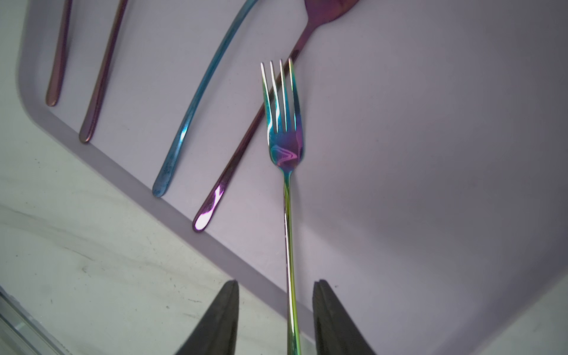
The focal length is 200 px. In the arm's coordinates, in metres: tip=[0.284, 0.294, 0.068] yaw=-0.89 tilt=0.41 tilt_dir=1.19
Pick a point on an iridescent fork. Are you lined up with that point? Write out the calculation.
Iridescent fork: at (288, 215)
Spot straight below the gripper: (292, 247)
Offset right in the image ≈ -0.003 m
Offset up in the image ≈ 0.022 m
Image right, in the arm's axes = (cos(yaw), sin(yaw)) = (cos(-0.89), sin(-0.89)) = (0.629, -0.777)
Image up, in the arm's axes = (-sin(yaw), cos(yaw)) = (0.777, 0.629)
Move = offset right × image right + offset up × image up = -0.003 × (0.629, -0.777) + 0.022 × (0.777, 0.629) = (0.015, 0.016) m
New position = tip + move = (0.284, 0.294) + (0.015, 0.016) = (0.299, 0.310) m
Length of the move = √(0.015² + 0.016²) = 0.022 m
Lined up (within 0.02 m)? 0.022 ≥ 0.02, so no
